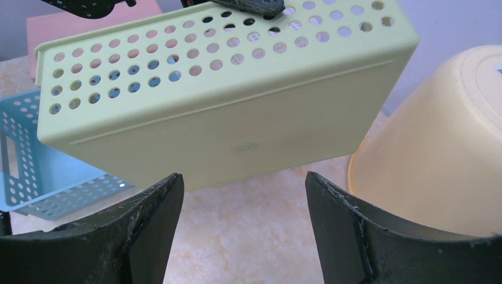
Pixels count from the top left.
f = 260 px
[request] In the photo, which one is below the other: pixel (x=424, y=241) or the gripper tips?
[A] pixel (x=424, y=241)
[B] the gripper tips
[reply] A
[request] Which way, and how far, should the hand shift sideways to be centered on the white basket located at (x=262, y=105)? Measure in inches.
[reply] 0.5 inches right
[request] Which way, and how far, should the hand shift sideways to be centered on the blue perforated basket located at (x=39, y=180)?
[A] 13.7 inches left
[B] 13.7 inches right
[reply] A
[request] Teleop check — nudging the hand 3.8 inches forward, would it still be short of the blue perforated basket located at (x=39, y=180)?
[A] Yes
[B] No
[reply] A
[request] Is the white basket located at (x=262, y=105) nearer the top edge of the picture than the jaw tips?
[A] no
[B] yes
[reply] B
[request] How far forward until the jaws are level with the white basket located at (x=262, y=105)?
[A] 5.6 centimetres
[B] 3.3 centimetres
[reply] A
